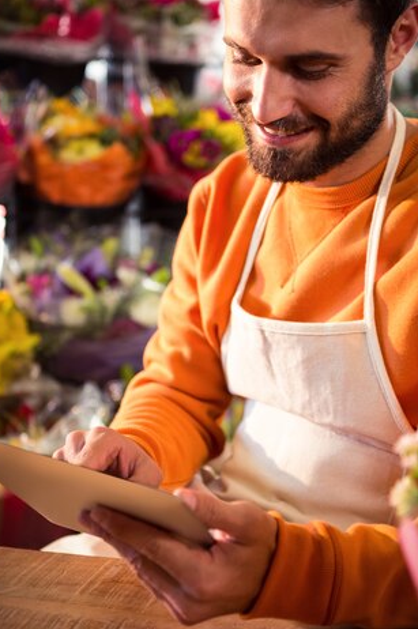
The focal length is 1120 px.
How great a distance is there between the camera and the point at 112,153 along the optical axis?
3.45m

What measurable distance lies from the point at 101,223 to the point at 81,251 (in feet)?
1.02

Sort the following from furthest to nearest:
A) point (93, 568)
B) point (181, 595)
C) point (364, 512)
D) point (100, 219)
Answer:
point (100, 219) → point (364, 512) → point (93, 568) → point (181, 595)

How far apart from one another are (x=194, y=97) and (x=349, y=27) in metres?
2.66

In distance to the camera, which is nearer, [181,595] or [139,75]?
[181,595]

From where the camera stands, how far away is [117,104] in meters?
3.71

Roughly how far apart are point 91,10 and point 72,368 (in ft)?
4.42

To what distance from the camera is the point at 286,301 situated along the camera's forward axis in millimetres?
1776

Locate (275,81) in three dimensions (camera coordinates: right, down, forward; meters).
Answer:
(0.10, -0.33, 1.59)

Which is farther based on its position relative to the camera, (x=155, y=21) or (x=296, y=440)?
(x=155, y=21)

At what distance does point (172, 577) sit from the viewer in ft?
4.06

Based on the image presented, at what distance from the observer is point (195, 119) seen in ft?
12.2

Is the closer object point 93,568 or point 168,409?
point 93,568

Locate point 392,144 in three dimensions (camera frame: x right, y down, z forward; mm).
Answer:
(290, -268, 1756)

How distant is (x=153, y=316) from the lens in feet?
10.2

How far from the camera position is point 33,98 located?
3544mm

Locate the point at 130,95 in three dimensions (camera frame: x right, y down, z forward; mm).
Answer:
(-265, -733, 3733)

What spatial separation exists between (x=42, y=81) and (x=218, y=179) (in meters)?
2.25

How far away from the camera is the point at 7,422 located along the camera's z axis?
2.92 m

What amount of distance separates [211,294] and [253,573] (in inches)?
28.0

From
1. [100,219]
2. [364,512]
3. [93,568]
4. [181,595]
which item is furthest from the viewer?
[100,219]

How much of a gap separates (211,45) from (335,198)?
2701mm

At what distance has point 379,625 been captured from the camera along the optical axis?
51.0 inches
